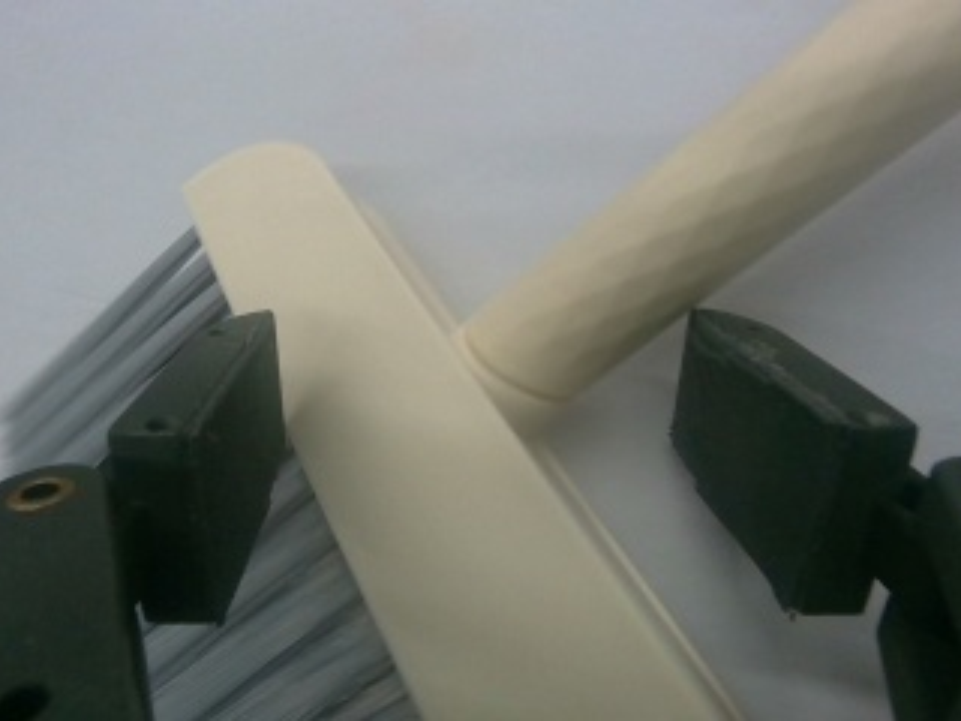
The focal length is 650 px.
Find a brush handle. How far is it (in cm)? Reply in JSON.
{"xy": [911, 55], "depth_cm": 8.2}
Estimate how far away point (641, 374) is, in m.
0.107
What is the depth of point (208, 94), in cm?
19.3
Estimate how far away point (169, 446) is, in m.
0.068
